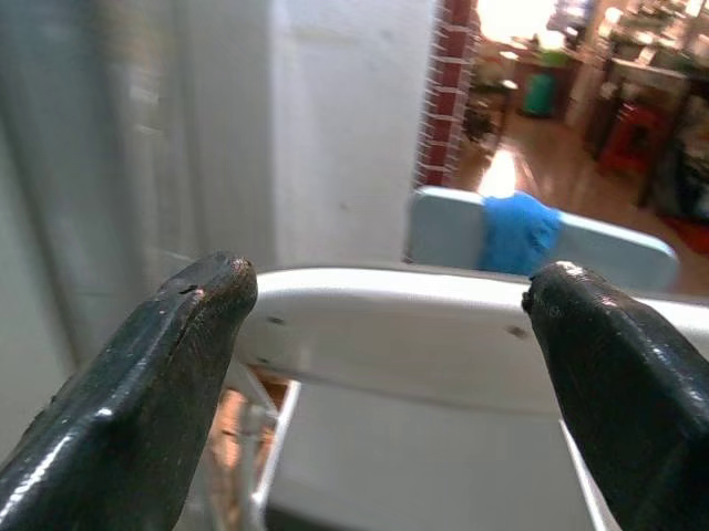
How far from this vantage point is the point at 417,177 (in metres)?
0.911

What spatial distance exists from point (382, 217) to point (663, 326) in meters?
0.915

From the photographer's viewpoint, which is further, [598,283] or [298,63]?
[298,63]

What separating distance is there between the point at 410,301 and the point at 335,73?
77.2cm

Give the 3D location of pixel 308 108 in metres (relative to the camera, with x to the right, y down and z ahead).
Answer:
(-0.092, -0.312, 0.916)

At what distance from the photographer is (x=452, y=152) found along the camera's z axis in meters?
0.868

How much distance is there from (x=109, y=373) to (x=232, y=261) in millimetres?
38

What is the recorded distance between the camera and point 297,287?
22.7cm

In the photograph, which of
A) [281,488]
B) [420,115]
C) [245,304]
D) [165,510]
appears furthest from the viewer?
[420,115]

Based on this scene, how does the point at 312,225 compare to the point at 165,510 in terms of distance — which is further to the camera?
the point at 312,225

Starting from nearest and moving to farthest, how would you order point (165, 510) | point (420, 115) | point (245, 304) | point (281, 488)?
point (165, 510)
point (245, 304)
point (281, 488)
point (420, 115)

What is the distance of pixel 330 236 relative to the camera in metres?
1.034

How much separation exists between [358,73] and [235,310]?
86.5 centimetres

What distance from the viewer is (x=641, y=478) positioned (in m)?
0.066

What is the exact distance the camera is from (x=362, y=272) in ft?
0.741

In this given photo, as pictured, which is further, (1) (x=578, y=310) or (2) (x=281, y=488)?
(2) (x=281, y=488)

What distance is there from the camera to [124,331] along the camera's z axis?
0.068 m

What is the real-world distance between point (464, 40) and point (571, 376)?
0.829 meters

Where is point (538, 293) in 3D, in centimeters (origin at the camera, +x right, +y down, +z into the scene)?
(4.1, 0.7, 9.9)

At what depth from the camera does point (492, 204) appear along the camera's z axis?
63.3 centimetres

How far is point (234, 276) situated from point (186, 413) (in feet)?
0.094

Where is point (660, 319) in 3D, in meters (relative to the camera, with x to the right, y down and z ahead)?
(0.051, 0.010, 0.073)

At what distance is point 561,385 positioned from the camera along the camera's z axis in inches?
3.46
